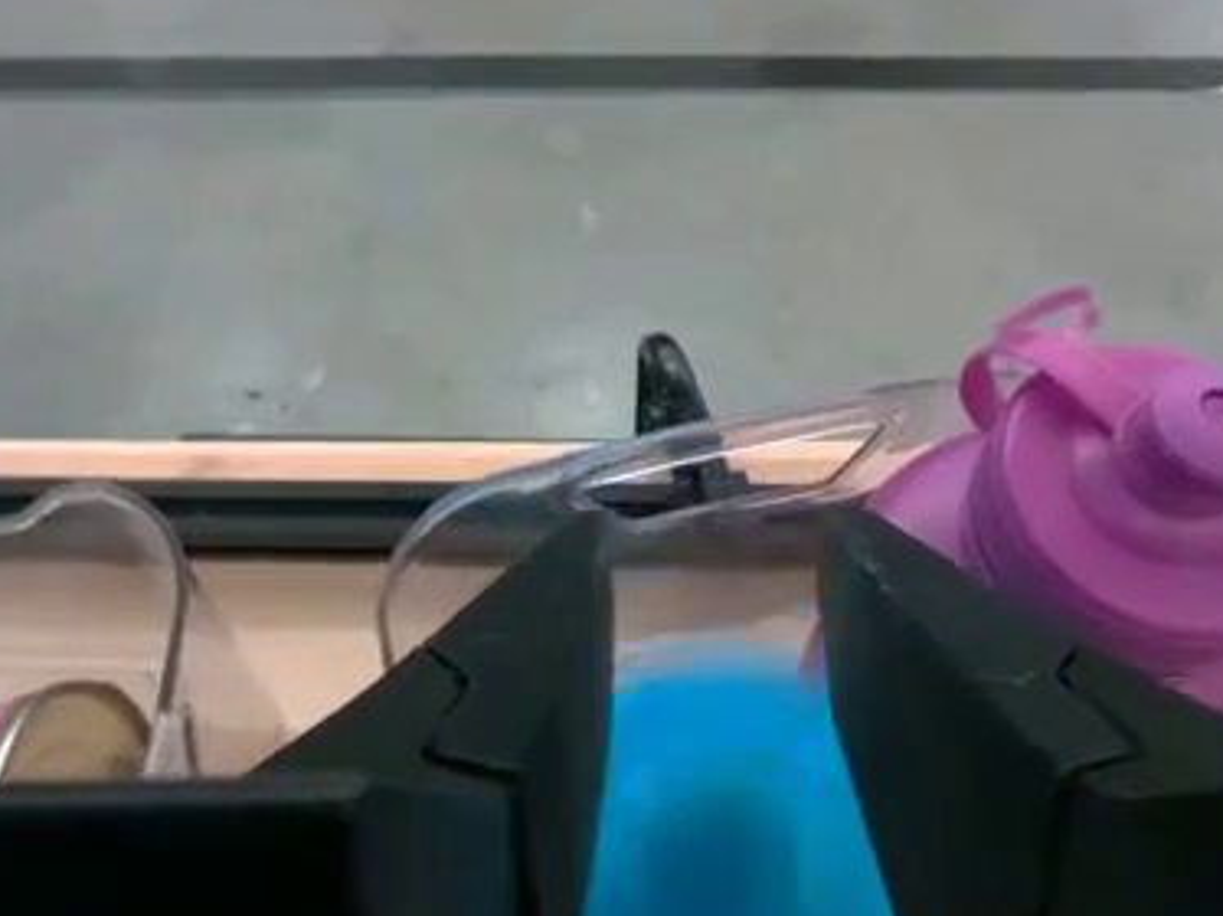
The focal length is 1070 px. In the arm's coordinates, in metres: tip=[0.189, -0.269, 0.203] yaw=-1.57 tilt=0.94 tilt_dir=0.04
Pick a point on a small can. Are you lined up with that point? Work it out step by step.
Small can: pixel (63, 734)
Going straight down, the gripper lands at: (723, 880)
Error right in the picture ≈ -0.153 m
Error up in the picture ≈ 0.022 m
Picture right, in the arm's axes = (cos(yaw), sin(yaw)) = (cos(-1.57), sin(-1.57)) = (0.001, -1.000)
Picture up, in the arm's axes = (-sin(yaw), cos(yaw)) = (1.000, 0.001)
Move = error right × picture right + error up × picture up = -0.153 × (0.001, -1.000) + 0.022 × (1.000, 0.001) = (0.022, 0.153) m
Goal = tip + move = (0.189, -0.269) + (0.022, 0.153) = (0.211, -0.116) m
Distance to move = √(0.022² + 0.153²) = 0.155 m
Lined up (within 0.02 m)? 0.155 ≥ 0.02, so no
